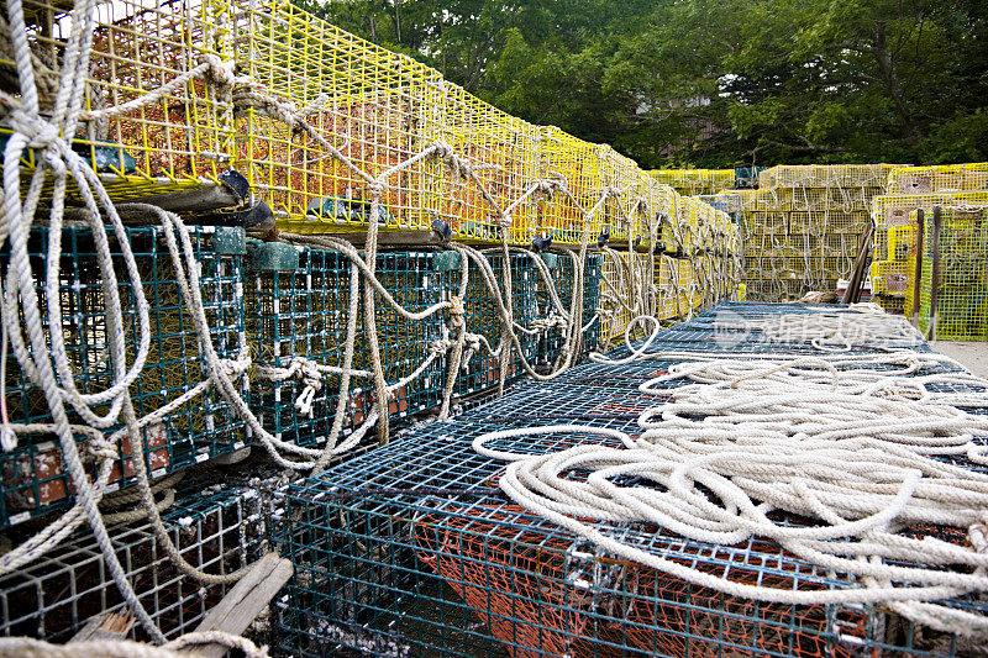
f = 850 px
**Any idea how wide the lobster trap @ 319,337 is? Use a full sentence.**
The lobster trap @ 319,337 is roughly 0.54 m across.

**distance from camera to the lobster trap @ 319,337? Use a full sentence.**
The range from the camera to the lobster trap @ 319,337 is 2.50 m.

